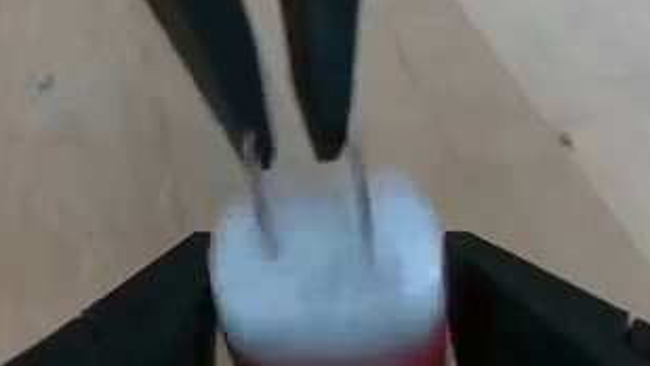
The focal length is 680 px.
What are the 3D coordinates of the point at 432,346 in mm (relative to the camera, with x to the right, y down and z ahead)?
(13, 20, 89)

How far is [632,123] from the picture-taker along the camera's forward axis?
0.180 metres

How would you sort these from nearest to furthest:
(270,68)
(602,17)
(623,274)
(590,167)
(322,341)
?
(322,341) → (623,274) → (590,167) → (270,68) → (602,17)

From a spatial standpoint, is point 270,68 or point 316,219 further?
point 270,68

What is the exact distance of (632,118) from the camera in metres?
0.181

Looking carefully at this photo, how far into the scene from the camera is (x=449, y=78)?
189mm

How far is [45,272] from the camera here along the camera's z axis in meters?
0.140

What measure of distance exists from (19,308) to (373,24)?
0.127 m

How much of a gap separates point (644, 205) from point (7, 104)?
0.159 meters

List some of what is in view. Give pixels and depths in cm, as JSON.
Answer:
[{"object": "white-and-red charger plug", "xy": [329, 312], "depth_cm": 8.5}]

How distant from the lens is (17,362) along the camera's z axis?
0.209 feet

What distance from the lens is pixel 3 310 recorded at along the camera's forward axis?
13.3cm

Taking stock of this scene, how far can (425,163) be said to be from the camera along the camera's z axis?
0.167 m

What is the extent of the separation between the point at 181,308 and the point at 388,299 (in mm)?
25

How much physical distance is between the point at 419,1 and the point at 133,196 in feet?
0.369

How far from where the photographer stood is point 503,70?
192mm

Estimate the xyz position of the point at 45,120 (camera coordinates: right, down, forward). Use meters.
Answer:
(-0.072, -0.016, 0.170)
